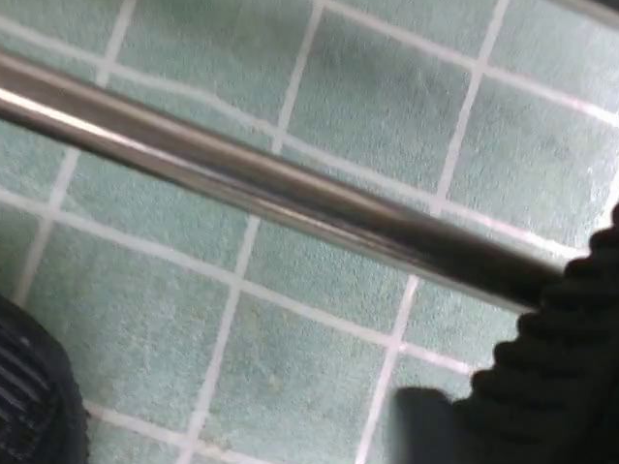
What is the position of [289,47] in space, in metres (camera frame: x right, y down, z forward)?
(-0.006, -0.050, 0.239)

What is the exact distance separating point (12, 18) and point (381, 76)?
9.9 cm

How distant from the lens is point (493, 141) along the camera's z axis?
0.25 m

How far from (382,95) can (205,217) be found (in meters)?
0.06

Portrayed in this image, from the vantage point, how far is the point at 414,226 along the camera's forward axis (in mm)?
161

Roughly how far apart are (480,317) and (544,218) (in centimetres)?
3.5

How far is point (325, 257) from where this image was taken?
0.760 ft

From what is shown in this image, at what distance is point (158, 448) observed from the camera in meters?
0.21

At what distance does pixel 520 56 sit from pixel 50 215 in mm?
140

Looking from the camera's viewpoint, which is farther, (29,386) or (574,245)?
(574,245)

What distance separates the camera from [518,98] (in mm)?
258

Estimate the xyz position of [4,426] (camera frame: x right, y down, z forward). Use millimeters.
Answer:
(-59, 38, 166)

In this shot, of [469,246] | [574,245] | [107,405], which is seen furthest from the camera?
[574,245]

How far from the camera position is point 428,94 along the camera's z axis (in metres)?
0.25

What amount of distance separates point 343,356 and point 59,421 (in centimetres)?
8.2

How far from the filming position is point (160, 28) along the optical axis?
22.9 centimetres

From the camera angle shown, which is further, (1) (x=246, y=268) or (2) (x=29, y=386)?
(1) (x=246, y=268)

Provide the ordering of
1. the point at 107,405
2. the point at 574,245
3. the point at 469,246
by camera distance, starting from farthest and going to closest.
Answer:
1. the point at 574,245
2. the point at 107,405
3. the point at 469,246

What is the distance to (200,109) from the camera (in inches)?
8.98

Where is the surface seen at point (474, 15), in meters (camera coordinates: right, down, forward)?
(0.046, -0.061, 0.258)

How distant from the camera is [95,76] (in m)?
0.22

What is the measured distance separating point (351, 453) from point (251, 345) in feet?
0.13
